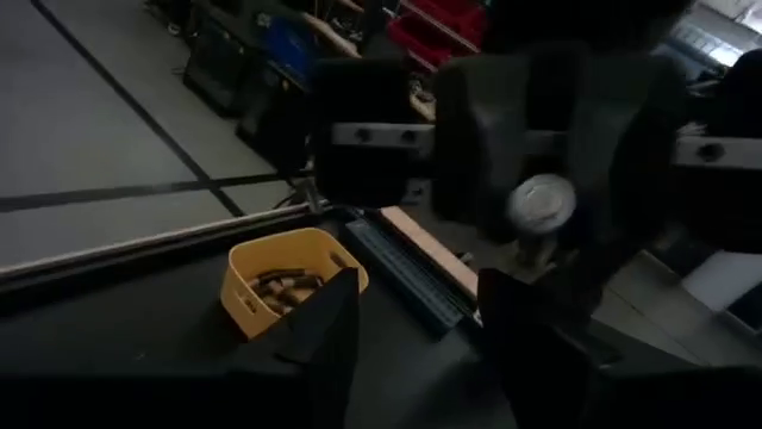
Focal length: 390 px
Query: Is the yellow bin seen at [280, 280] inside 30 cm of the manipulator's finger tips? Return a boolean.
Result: false
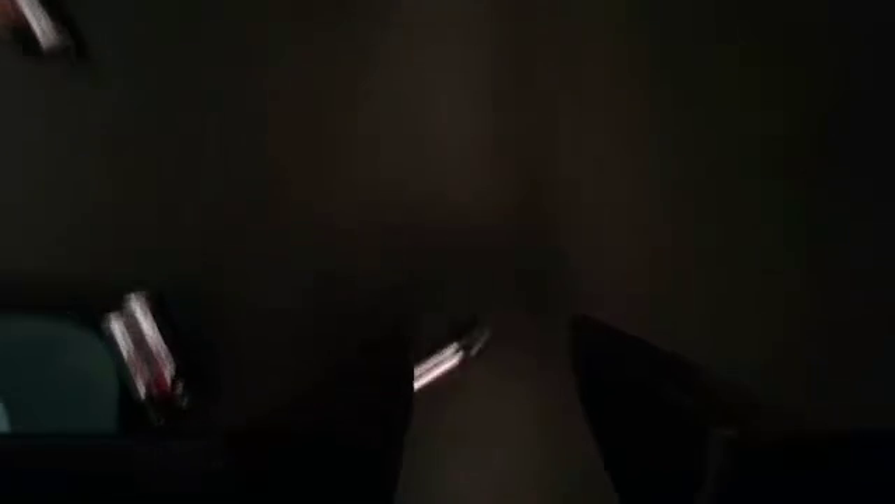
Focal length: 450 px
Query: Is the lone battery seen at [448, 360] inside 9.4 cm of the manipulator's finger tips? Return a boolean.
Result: true
